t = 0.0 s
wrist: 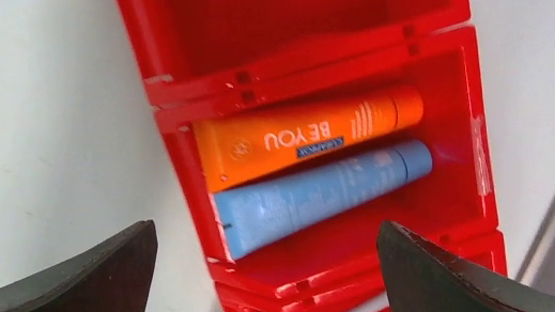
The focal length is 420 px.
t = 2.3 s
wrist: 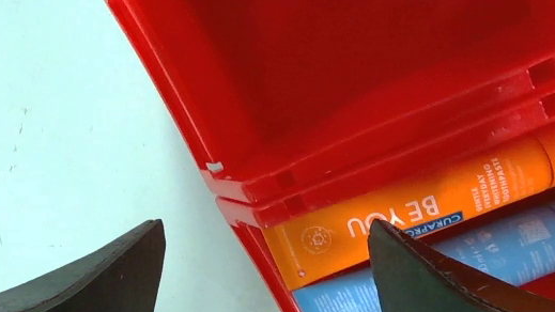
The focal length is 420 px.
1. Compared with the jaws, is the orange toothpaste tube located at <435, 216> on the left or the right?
right
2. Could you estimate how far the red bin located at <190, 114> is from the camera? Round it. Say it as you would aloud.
nineteen centimetres
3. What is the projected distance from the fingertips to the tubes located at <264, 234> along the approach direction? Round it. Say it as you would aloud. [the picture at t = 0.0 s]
six centimetres
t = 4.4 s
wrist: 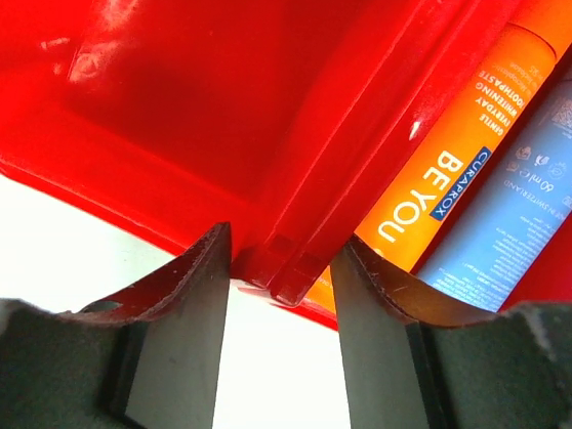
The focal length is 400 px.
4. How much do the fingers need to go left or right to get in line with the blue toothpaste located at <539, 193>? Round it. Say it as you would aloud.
right: eleven centimetres
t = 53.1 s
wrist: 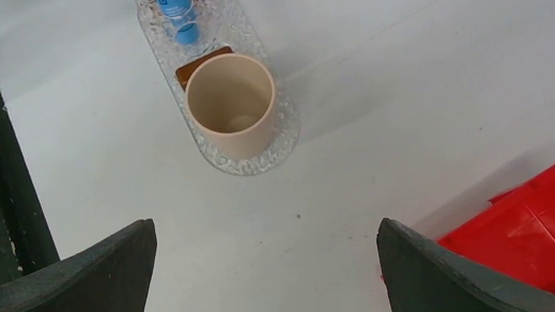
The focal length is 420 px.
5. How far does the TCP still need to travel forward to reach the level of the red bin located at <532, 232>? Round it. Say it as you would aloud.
fourteen centimetres
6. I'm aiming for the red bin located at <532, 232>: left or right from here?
right
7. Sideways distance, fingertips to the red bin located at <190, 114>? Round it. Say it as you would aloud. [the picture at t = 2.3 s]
left: three centimetres
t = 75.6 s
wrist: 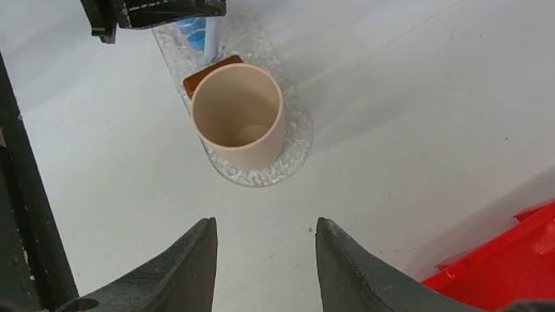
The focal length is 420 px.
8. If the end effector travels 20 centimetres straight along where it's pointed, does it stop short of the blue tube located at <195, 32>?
yep
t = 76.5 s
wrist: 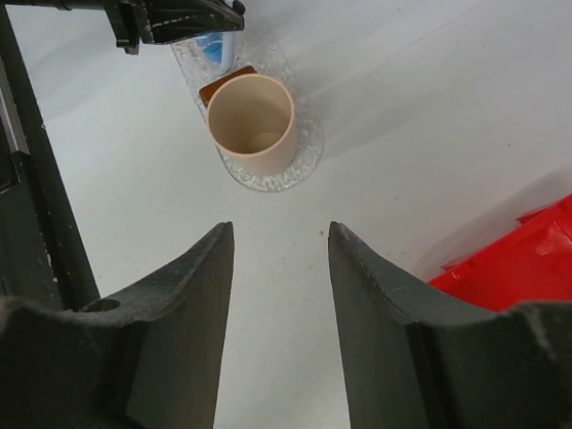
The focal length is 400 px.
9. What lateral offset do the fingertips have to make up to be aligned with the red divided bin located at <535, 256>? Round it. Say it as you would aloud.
right: twenty-five centimetres
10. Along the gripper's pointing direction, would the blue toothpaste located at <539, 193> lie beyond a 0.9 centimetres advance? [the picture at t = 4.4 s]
yep
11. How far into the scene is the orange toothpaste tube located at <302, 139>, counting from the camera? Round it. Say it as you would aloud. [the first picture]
twenty-five centimetres
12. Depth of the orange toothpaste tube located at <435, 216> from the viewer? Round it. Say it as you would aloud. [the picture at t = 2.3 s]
nineteen centimetres
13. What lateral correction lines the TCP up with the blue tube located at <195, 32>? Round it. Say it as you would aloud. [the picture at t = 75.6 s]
left: seven centimetres
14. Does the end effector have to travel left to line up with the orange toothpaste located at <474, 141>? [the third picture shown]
nope
